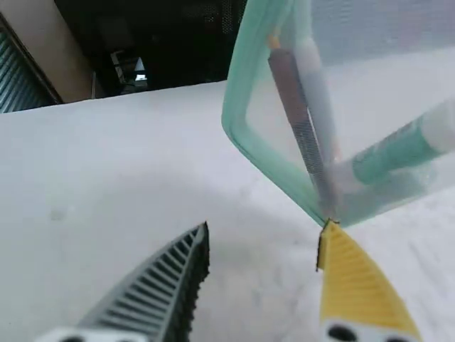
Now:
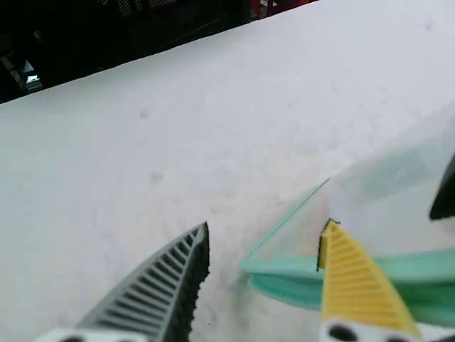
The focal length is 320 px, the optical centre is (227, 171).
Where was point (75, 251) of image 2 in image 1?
[156, 245]
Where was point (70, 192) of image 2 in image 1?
[161, 188]
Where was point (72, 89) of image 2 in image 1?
[179, 95]
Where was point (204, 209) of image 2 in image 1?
[285, 238]
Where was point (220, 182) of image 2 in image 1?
[305, 214]
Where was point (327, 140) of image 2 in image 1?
[430, 198]
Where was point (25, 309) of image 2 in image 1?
[102, 288]
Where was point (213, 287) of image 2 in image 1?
[283, 321]
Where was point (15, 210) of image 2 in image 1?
[111, 193]
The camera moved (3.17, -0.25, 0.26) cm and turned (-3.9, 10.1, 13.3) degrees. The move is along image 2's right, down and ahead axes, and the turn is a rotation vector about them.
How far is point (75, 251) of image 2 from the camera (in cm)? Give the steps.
Match in image 1: (156, 245)
Lens distortion: small
Without the rotation = (156, 245) rotated by (3.9, -10.1, -13.3) degrees = (114, 247)
Disparity in x = 114 − 75 = 39 px
Pixels from centre = 114 − 227 = -113 px
Depth = (focal length × move right − pixels from centre × move ahead) / disparity = (320 × 3.17 − (-113) × 0.26) / 39 = (1014.4 − (-29.38)) / 39 = 1043.78 / 39 = 26.8 cm
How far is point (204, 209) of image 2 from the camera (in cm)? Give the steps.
Match in image 1: (285, 238)
Lens distortion: small
Without the rotation = (285, 238) rotated by (3.9, -10.1, -13.3) degrees = (239, 206)
Disparity in x = 239 − 204 = 35 px
Pixels from centre = 239 − 227 = 12 px
Depth = (focal length × move right − pixels from centre × move ahead) / disparity = (320 × 3.17 − 12 × 0.26) / 35 = (1014.4 − 3.12) / 35 = 1011.28 / 35 = 28.9 cm
